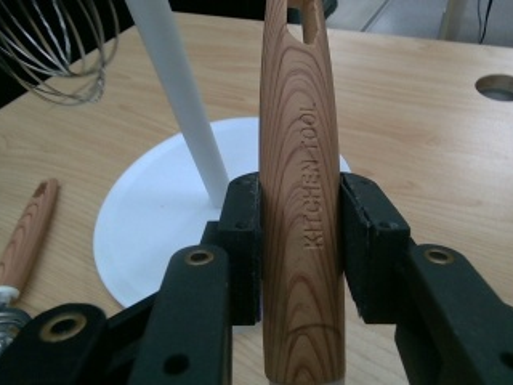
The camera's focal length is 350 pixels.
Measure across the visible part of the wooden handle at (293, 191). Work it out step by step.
Physical size ≈ 2.0 cm
Edges: (263, 192), (337, 191)
Size in the image = √((337 − 263)² + (192 − 191)²) = 74 px
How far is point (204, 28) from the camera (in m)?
0.537
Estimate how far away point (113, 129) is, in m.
0.383
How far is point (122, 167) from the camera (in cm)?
33.8
